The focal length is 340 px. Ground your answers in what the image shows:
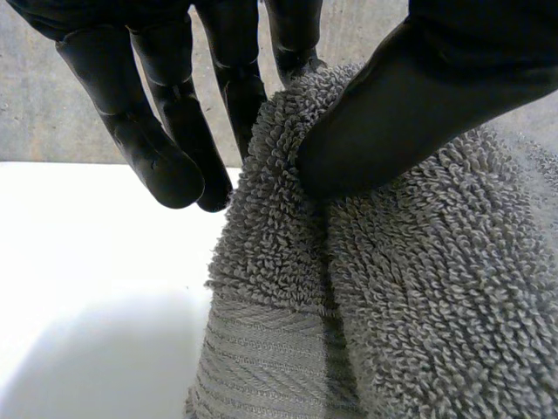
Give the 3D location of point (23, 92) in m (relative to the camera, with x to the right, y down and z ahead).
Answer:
(-0.387, -0.181, 0.512)

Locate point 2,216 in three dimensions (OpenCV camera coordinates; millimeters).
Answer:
(-303, 5, 370)

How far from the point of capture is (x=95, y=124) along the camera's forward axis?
1.802ft

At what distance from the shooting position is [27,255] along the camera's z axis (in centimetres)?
31.3

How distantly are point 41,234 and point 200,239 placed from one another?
16.0 centimetres

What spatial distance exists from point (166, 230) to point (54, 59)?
0.349 metres

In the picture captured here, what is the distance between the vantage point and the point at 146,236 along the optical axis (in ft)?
1.189

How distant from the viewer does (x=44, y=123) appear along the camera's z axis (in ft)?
1.749

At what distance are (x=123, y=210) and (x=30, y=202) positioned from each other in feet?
0.380

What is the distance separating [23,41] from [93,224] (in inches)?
12.99

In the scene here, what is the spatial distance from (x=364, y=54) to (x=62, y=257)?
55.8 centimetres

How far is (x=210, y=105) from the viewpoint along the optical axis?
0.578 meters

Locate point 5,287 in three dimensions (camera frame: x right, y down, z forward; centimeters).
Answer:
(-22.4, 6.2, 27.7)

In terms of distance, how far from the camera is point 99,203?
1.386 feet

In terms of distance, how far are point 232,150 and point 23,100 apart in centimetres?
32.6

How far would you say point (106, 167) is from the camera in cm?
56.1

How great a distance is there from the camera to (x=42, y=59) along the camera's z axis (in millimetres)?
502

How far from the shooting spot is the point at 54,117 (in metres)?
0.533
